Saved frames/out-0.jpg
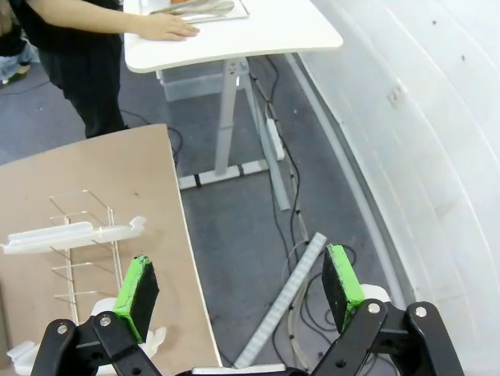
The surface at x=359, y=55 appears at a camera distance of 1.23 meters.
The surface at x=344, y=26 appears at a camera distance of 1.26 meters.
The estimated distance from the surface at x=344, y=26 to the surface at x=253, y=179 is 0.91 meters.
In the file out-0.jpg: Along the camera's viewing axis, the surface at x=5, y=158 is 1.48 meters out.
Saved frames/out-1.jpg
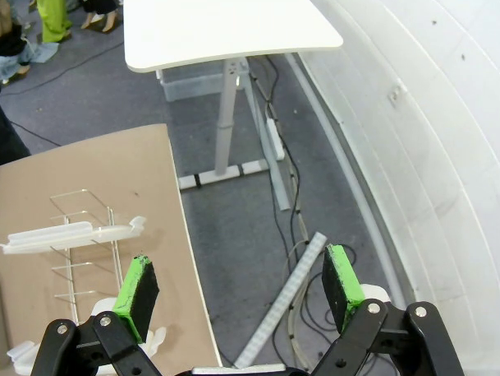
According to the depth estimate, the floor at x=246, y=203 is 1.48 meters from the camera.
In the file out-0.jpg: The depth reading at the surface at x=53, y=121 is 1.65 meters.
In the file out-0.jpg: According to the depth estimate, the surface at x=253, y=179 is 1.55 meters from the camera.
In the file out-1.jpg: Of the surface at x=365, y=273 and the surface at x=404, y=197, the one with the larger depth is the surface at x=365, y=273.
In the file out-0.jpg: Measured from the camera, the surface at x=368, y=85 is 1.24 meters away.
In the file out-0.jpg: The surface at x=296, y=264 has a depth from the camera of 1.35 meters.
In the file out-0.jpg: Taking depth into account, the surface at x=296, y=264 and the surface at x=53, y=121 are 1.74 meters apart.
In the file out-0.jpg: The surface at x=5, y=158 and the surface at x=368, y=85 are 2.18 meters apart.
